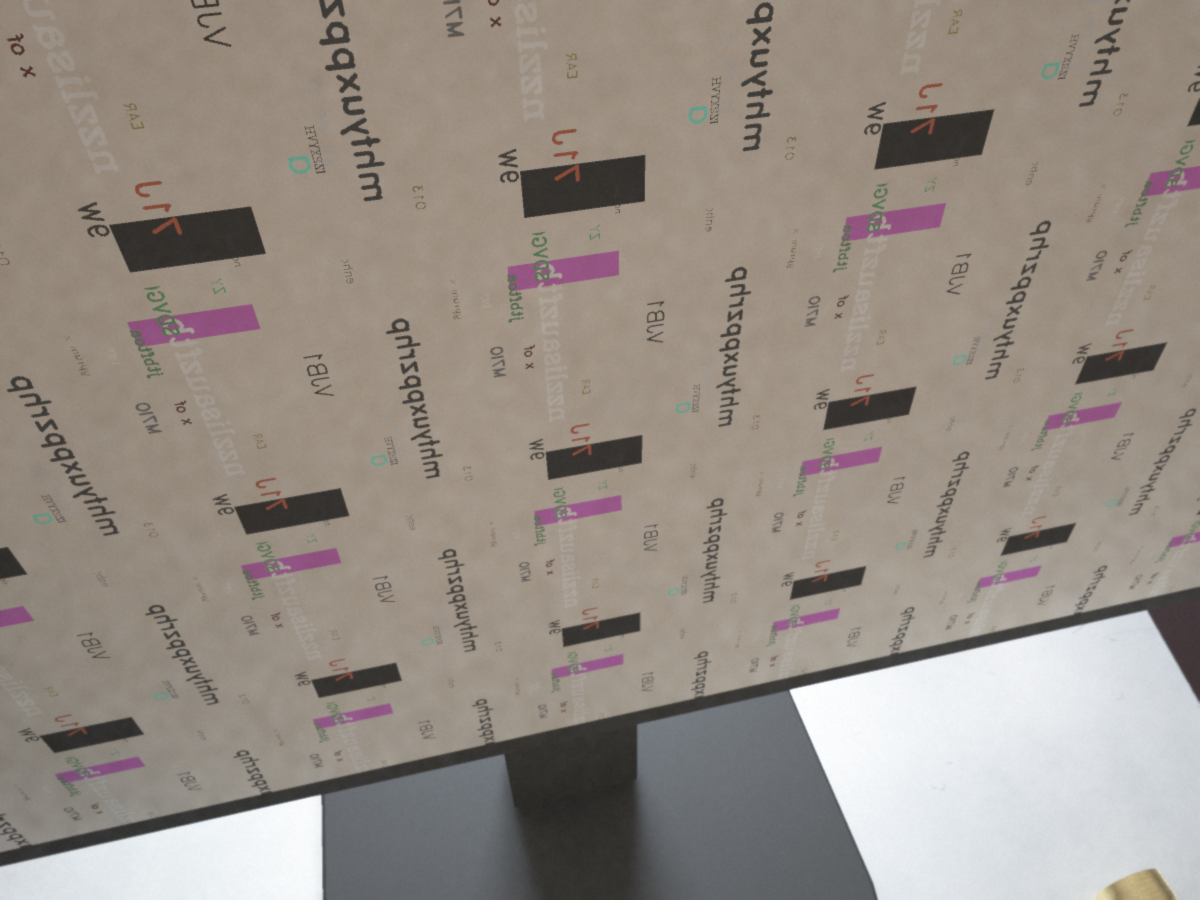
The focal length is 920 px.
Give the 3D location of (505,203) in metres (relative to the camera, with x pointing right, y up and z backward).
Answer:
(-0.020, 0.052, -0.193)

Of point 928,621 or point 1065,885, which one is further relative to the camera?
point 1065,885

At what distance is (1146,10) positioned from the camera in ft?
0.64

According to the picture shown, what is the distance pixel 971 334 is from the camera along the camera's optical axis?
25.1 cm

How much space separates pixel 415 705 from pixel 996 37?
0.26 metres

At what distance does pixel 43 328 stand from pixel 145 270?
2.5 cm

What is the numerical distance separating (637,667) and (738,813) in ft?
0.37

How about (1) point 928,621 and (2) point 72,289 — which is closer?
(2) point 72,289

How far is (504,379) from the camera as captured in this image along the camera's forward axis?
0.737 ft

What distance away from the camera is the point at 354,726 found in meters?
0.31

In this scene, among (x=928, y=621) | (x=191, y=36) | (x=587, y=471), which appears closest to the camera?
(x=191, y=36)

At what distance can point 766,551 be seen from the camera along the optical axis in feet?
0.97

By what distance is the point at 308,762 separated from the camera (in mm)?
320

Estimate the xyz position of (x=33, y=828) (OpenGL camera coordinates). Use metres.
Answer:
(-0.190, -0.127, -0.309)

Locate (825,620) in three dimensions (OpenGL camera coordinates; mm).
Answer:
(82, -62, -334)

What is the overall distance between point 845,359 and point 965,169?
0.06m

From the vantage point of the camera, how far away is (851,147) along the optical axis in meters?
0.20

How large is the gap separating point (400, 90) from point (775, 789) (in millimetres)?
335

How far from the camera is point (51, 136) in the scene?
0.16m

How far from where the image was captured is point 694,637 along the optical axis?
32.2cm

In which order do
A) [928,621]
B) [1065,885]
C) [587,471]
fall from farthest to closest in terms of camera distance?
[1065,885] → [928,621] → [587,471]

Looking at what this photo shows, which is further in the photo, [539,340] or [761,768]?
[761,768]

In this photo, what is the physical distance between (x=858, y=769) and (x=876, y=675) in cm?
5.2
